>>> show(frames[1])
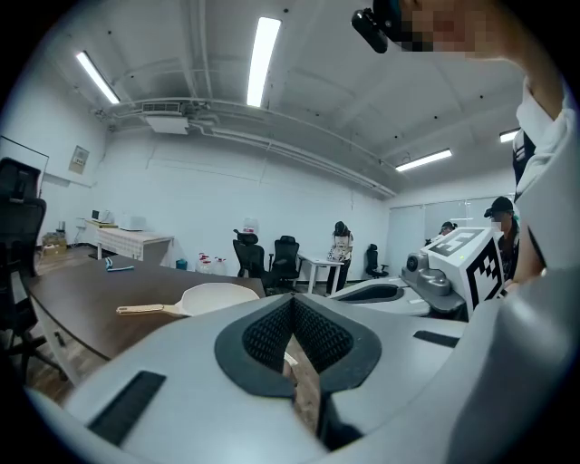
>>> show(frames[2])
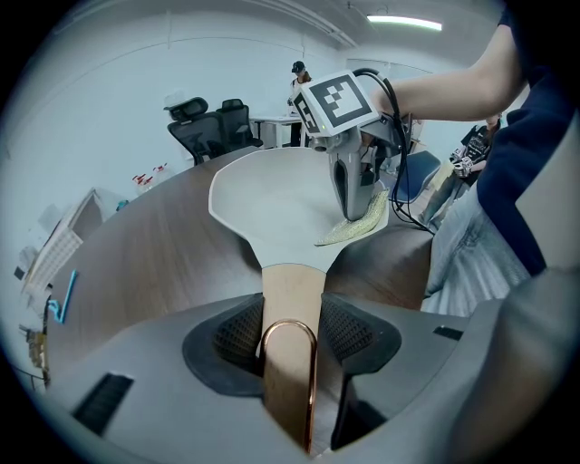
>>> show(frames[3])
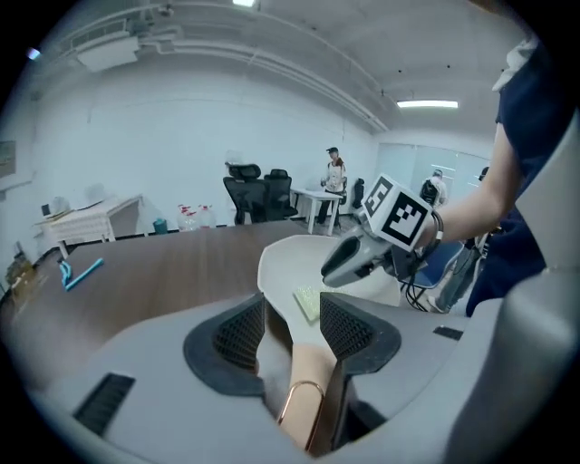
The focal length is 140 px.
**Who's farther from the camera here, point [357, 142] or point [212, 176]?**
point [357, 142]

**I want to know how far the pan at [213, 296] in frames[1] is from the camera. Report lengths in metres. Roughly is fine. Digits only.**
0.5

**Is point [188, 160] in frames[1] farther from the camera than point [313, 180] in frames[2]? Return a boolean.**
true

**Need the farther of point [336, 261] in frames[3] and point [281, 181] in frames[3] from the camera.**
point [281, 181] in frames[3]

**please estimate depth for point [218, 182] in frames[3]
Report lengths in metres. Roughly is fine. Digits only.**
2.1

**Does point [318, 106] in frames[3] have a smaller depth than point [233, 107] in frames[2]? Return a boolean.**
false

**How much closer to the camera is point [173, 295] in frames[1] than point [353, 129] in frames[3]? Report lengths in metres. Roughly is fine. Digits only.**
2.9

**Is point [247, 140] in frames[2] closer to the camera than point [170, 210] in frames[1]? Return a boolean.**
true

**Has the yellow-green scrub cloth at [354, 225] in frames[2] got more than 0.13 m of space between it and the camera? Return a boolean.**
true

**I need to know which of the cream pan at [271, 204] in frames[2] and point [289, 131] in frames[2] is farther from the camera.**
point [289, 131] in frames[2]

